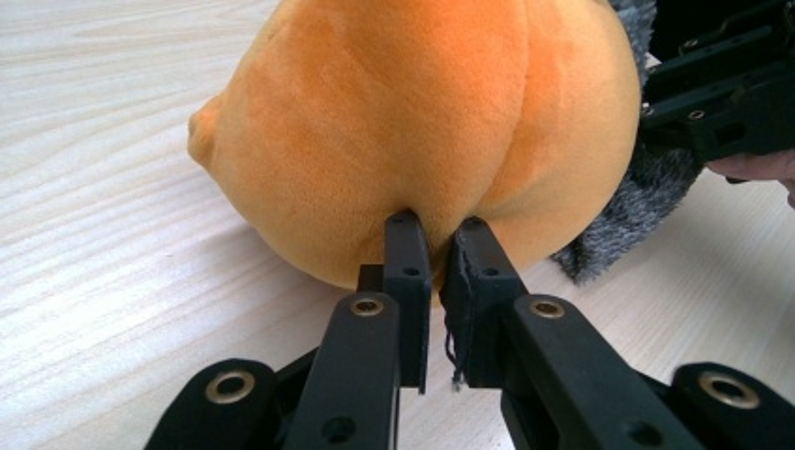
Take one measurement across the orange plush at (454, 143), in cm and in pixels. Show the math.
True size ≈ 13.6 cm
Edges: (190, 143), (632, 143)
Size in pixels = 632 − 190 = 442 px
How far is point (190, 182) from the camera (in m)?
0.173
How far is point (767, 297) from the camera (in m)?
0.231
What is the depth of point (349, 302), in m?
0.074
